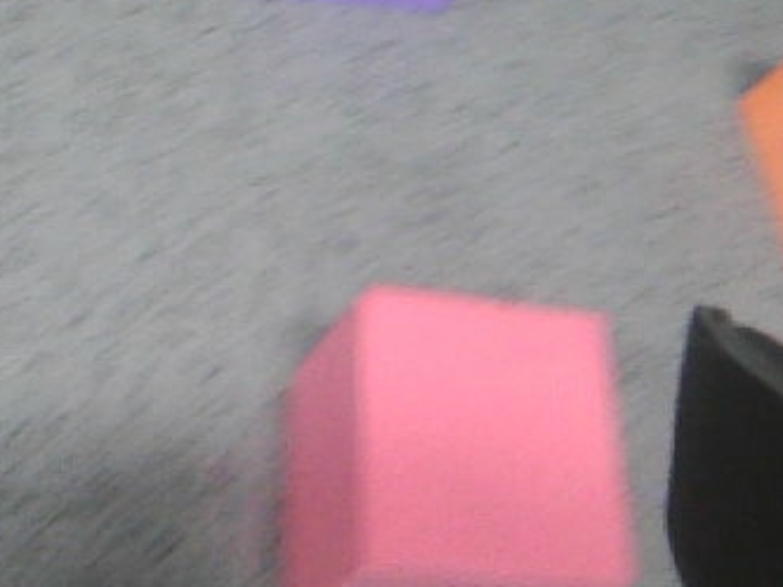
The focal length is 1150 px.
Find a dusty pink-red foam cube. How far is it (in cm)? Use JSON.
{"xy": [458, 479], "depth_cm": 24.2}
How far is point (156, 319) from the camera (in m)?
0.31
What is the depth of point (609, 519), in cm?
24.5
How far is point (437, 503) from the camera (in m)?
0.24
